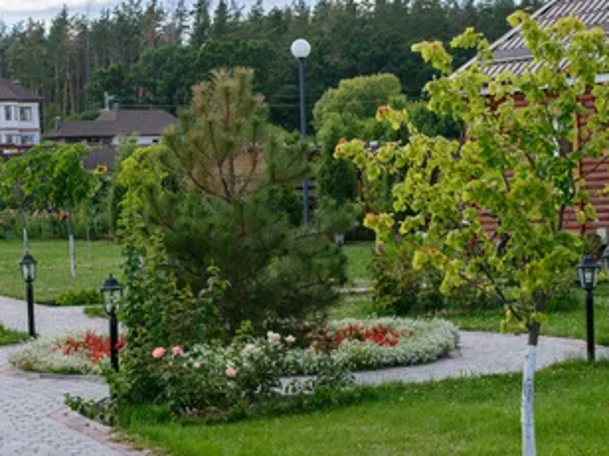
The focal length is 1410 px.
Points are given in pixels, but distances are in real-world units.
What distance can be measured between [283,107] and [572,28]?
68068 mm

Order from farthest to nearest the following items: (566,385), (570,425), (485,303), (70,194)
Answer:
(70,194), (485,303), (566,385), (570,425)

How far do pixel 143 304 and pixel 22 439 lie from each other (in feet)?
7.77

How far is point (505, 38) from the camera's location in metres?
25.8

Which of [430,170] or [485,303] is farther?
[485,303]

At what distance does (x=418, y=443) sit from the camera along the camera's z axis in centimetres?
981

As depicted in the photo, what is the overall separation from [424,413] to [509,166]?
310cm

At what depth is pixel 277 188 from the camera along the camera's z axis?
47.4 feet

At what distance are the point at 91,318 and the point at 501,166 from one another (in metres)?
11.5

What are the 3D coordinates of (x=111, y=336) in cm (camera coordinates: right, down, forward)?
(-176, 99, 1277)

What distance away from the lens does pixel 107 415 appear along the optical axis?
11.2 metres

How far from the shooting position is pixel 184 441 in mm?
10012

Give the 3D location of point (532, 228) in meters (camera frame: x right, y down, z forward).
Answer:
(1.38, 0.00, 8.58)

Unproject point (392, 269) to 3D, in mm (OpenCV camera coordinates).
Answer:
(1141, 539, 18356)

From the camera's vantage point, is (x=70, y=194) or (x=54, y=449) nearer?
(x=54, y=449)

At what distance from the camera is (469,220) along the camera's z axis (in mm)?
8896

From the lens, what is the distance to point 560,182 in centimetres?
858

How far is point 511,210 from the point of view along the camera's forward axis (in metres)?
8.47

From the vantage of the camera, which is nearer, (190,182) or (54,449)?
(54,449)

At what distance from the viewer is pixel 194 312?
12.8 metres

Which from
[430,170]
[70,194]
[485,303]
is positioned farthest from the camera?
[70,194]

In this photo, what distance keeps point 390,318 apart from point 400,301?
1.56 metres

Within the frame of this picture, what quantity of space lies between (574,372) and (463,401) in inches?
73.4
